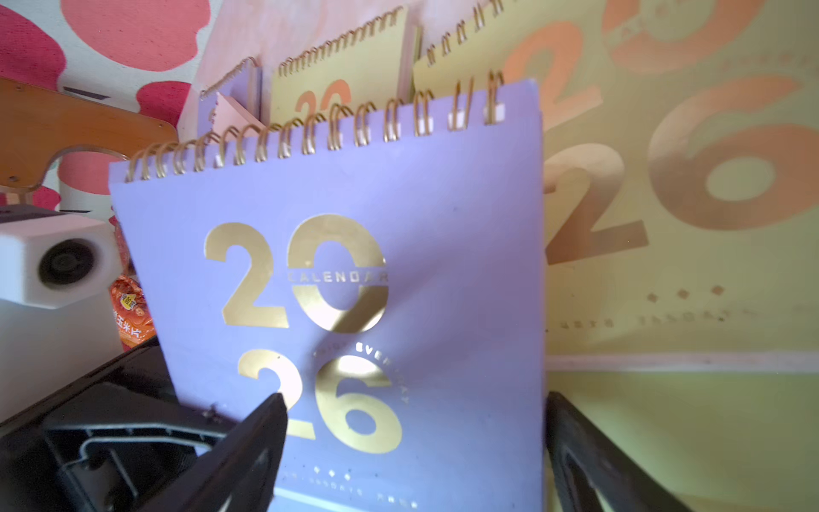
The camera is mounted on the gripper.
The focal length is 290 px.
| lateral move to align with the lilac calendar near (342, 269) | 2.2 cm left |
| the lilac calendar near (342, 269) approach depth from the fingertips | 1.2 cm |
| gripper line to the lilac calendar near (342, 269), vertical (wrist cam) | 4.4 cm up |
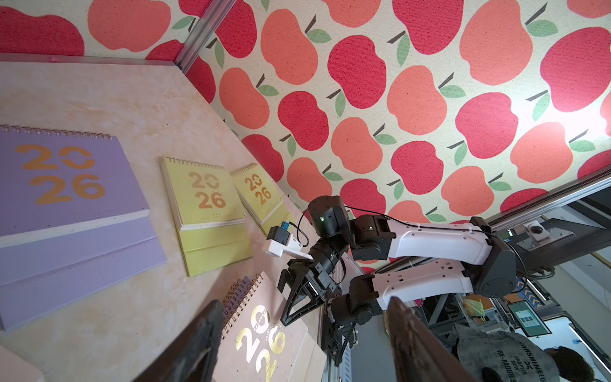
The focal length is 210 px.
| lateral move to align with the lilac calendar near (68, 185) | 30.1 cm left |
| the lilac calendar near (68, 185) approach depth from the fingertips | 18.4 cm |
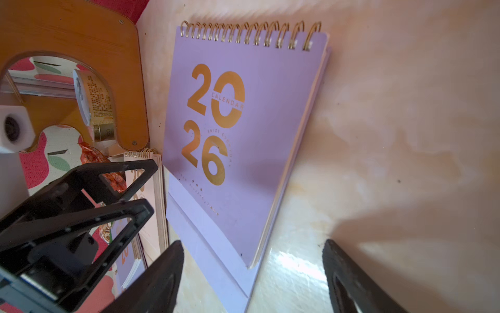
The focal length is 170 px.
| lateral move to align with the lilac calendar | 0.7 cm left |
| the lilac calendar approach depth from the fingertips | 5.8 cm |
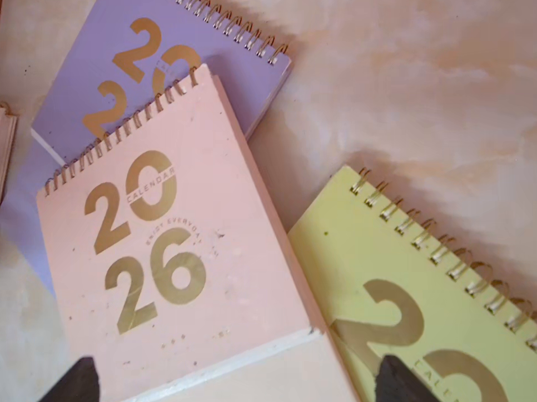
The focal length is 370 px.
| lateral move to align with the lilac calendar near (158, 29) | 5.0 cm left |
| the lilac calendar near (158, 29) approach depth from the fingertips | 19.0 cm |
